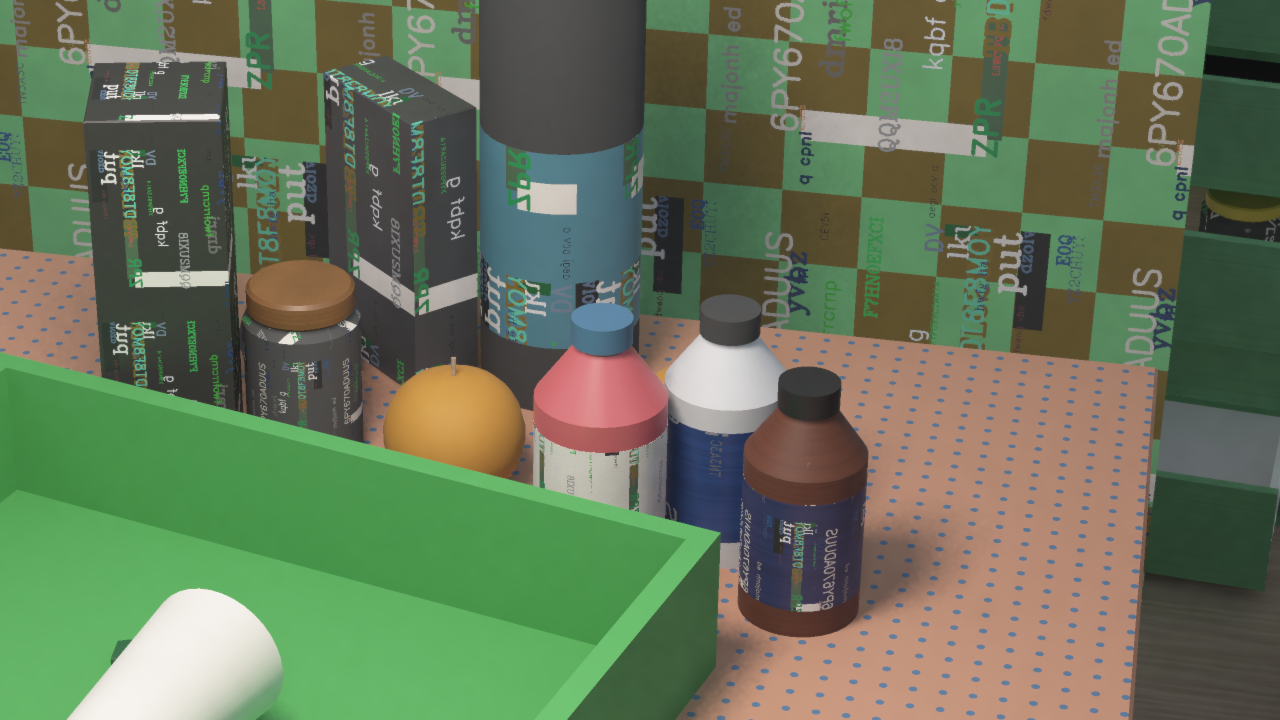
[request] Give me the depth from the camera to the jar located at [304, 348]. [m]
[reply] 1.56 m
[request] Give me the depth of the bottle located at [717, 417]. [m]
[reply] 1.49 m
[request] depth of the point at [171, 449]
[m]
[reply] 1.52 m
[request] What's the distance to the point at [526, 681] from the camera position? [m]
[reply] 1.43 m
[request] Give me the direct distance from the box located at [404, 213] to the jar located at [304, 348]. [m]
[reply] 0.11 m
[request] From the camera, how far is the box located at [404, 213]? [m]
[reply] 1.63 m
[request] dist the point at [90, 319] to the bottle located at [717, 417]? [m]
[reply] 0.44 m
